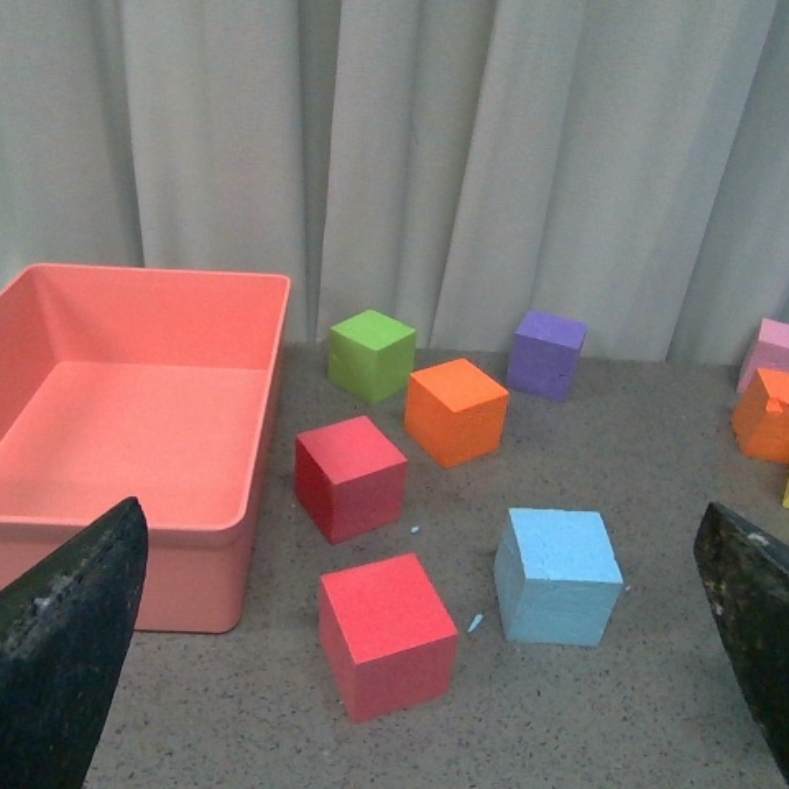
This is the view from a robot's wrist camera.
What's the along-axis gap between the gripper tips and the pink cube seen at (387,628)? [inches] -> approximately 6.5 inches
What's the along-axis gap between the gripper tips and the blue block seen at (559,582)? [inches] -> approximately 8.0 inches
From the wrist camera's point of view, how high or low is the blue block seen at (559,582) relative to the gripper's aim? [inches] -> down: 8.5 inches
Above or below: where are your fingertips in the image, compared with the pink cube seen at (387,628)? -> above
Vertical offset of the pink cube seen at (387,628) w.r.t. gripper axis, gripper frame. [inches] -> down: 8.4 inches
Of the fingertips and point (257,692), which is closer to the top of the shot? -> the fingertips
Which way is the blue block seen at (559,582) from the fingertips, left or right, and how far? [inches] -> right: 4.3 inches
